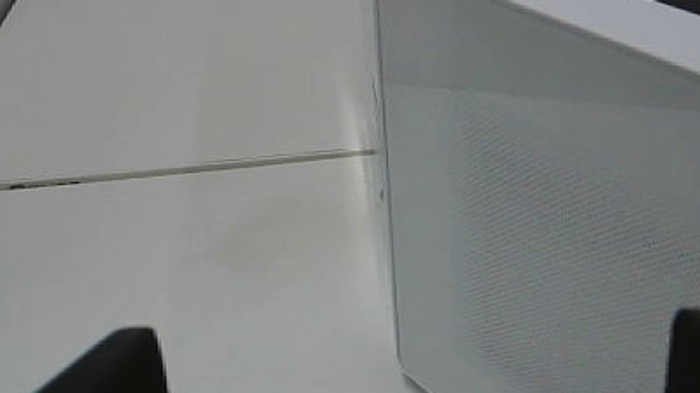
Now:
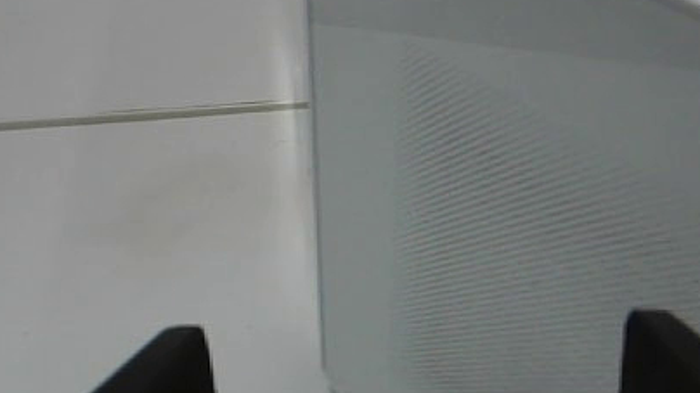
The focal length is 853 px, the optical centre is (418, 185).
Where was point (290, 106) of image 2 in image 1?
[359, 153]
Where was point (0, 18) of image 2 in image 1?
[111, 88]
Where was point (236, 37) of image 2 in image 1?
[310, 95]
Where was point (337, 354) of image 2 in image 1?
[409, 345]
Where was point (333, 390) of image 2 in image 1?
[406, 380]
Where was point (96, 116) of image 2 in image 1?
[197, 167]
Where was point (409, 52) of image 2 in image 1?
[459, 95]
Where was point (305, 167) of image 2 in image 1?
[374, 201]
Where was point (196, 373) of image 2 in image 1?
on the gripper
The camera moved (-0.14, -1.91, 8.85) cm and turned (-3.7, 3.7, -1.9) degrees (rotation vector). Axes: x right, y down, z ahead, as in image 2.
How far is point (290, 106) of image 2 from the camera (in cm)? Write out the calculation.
In image 1: (359, 153)
Lens distortion: small
With the camera's turn undone = (359, 153) rotated by (3.7, -3.7, 1.9) degrees = (305, 94)
Shift in x = 305 − 290 = 15 px
Pixels from centre = 305 − 418 = -113 px
Depth = (focal length × move right − pixels from centre × move ahead) ÷ shift = (853 × (-0.14) − (-113) × 8.85) ÷ 15 = (-119.42 − (-1000.05)) ÷ 15 = 880.63 ÷ 15 = 58.7 cm
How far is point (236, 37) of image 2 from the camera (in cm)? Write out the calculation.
In image 1: (310, 95)
Lens distortion: small
With the camera's turn undone = (310, 95) rotated by (3.7, -3.7, 1.9) degrees = (256, 33)
Shift in x = 256 − 236 = 20 px
Pixels from centre = 256 − 418 = -162 px
Depth = (focal length × move right − pixels from centre × move ahead) ÷ shift = (853 × (-0.14) − (-162) × 8.85) ÷ 20 = (-119.42 − (-1433.7)) ÷ 20 = 1314.28 ÷ 20 = 65.7 cm
